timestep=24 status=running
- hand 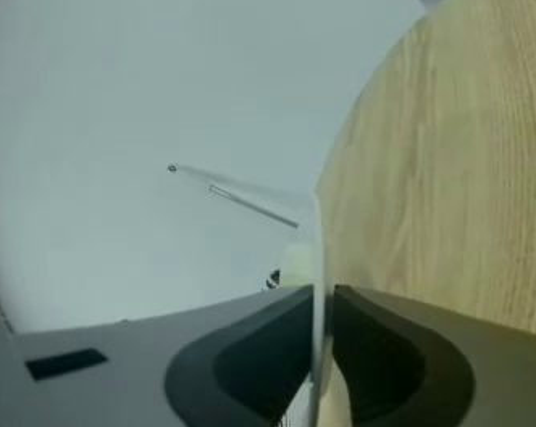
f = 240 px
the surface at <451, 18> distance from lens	15 centimeters.
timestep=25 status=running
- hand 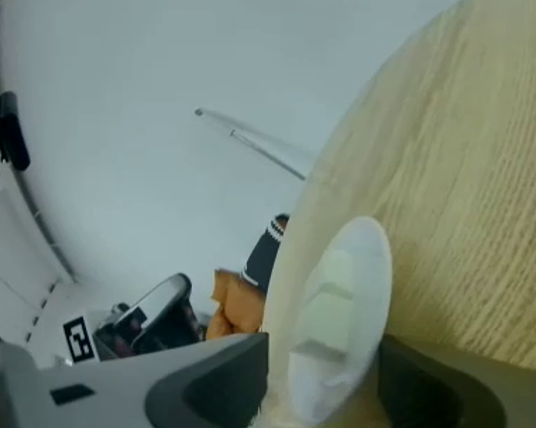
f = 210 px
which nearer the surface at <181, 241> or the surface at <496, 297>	The surface at <496, 297>.
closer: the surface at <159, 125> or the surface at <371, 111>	The surface at <371, 111>.
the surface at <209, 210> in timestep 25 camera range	116 centimeters.
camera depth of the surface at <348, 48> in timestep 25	57 centimeters.
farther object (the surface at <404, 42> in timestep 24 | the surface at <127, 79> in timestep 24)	The surface at <127, 79> in timestep 24.
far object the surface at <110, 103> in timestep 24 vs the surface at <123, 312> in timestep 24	The surface at <123, 312> in timestep 24.
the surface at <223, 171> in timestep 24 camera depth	86 centimeters.
